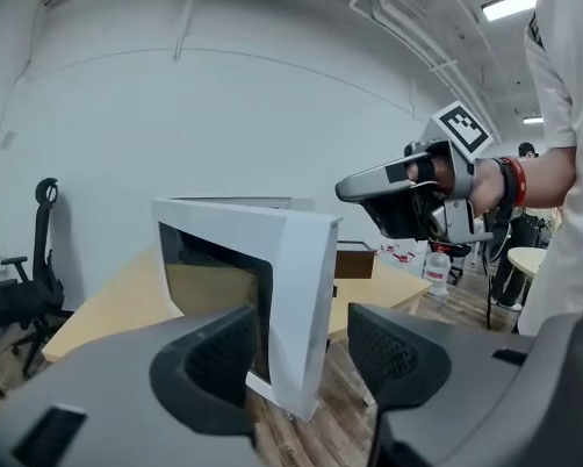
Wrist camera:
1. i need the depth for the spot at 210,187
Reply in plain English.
Estimated at 1.22 m.
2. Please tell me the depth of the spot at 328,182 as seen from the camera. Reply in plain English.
The depth is 1.51 m.
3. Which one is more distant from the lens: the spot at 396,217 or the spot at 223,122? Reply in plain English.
The spot at 223,122, it's more distant.
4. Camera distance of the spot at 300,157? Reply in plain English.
It's about 1.39 m away.
